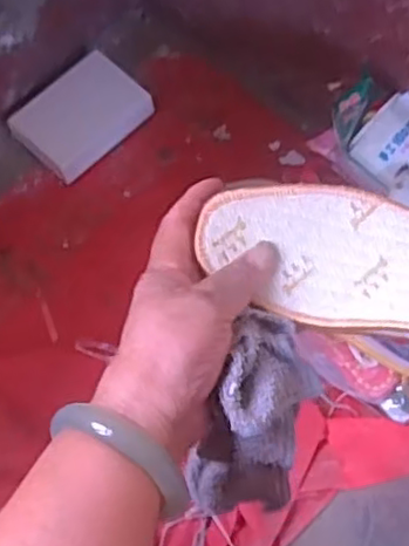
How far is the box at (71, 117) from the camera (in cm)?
94.5
